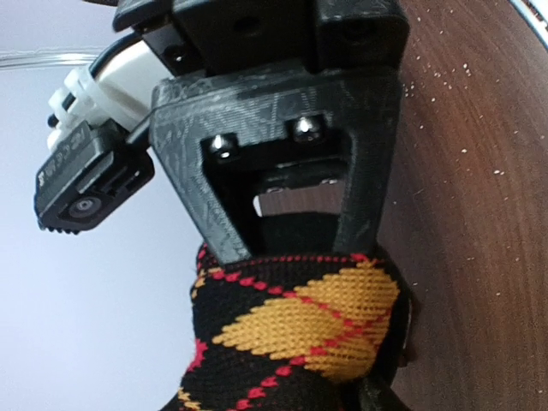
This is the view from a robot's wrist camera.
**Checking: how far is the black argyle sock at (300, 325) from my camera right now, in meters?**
0.061 m

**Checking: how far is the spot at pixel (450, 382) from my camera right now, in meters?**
0.314 m

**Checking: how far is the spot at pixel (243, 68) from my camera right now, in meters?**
0.064 m

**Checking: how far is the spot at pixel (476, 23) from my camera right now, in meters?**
0.249 m

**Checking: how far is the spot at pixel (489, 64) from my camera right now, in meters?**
0.250 m

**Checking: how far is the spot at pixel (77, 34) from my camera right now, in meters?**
0.613 m

